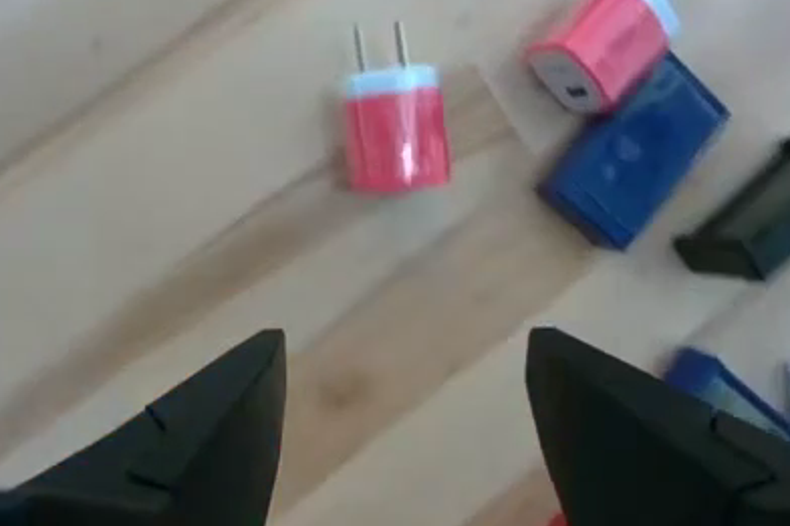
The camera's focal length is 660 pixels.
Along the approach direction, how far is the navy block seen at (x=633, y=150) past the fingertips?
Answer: 108 millimeters
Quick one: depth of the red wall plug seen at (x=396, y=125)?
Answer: 183 millimeters
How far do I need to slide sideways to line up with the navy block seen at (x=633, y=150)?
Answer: 79 millimeters right
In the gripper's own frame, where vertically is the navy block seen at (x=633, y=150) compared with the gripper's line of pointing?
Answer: 11 millimeters up
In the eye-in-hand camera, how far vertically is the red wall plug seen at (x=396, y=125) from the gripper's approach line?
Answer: 22 millimeters up
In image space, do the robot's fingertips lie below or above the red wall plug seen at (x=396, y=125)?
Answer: below
